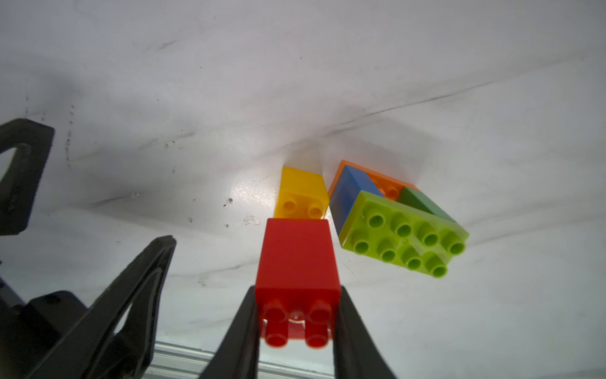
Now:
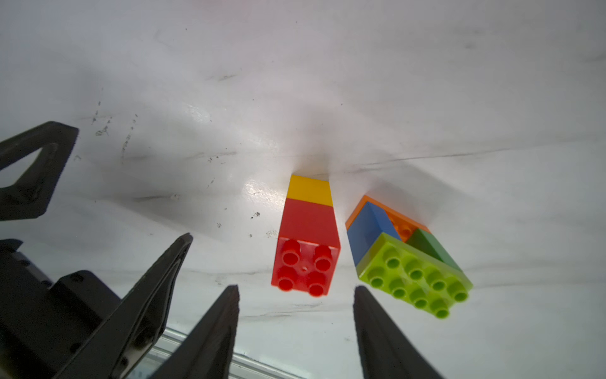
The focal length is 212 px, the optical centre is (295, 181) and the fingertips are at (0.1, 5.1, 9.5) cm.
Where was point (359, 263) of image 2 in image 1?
[341, 231]
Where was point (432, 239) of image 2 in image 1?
[421, 196]
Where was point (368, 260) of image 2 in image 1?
[350, 224]
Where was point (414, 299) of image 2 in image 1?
[406, 260]
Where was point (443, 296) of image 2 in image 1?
[438, 252]
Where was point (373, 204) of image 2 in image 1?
[352, 167]
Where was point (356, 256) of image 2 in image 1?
[338, 225]
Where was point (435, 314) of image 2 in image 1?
[431, 273]
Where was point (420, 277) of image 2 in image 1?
[408, 233]
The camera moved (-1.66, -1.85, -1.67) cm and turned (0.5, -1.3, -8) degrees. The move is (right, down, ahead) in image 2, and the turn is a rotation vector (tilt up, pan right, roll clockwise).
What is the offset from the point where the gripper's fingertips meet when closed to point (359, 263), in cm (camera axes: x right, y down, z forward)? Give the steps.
Same point in image 1: (341, 231)
Lens distortion: small, but non-square pixels can throw off triangulation
Depth by eye ≈ 13.9 cm
Right of the camera ≈ 4.2 cm
Down from the camera ≈ 5.0 cm
Offset = (right, down, depth) - fingertips = (4.2, 5.0, 13.9) - (0.1, 5.1, 9.5) = (4.1, -0.1, 4.4) cm
Between the fingers? no
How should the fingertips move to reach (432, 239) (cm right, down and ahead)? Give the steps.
Same point in image 1: (421, 196)
Lens distortion: small, but non-square pixels can throw off triangulation
Depth by eye ≈ 16.1 cm
Right of the camera ≈ 10.4 cm
Down from the camera ≈ 4.1 cm
Offset = (right, down, depth) - fingertips = (10.4, 4.1, 16.1) - (0.1, 5.1, 9.5) = (10.3, -1.0, 6.6) cm
Between the fingers? no
